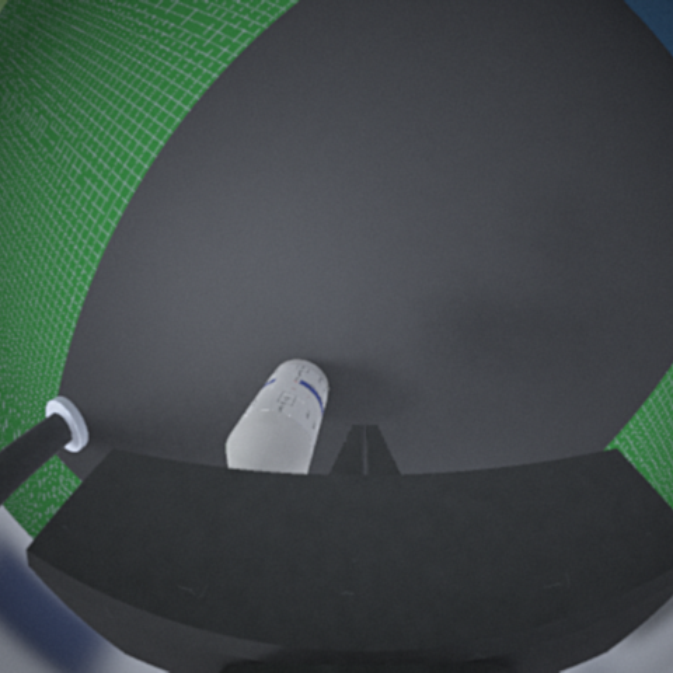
Given the gripper's current pointing direction, how far ahead of the fingertips is the bottle at x=281, y=421? In cm, please. Just the number.
=> 7.3
Where does the surface at x=216, y=272 lie vertically with respect to the gripper's line of approach, according to the wrist camera? In cm, please. Just the number. Use signs: + is down.
=> -4.4
Determine if the end effector, advanced 30 centimetres along its pointing direction, would still be short of the surface at x=562, y=292. (yes/no)
=> no
how much do we translate the arm in the plane perpendicular to the gripper's axis to target the surface at x=562, y=292
In cm, please. Just the number. Use signs: + is right and down.
=> (21.3, -2.6)
The surface at x=626, y=342 within 22 centimetres of the fingers' ends? (yes/no)
=> no
How far should I advance the hand so its fingertips are level with the surface at x=216, y=272? In cm, please. Just the number.
=> 20.0
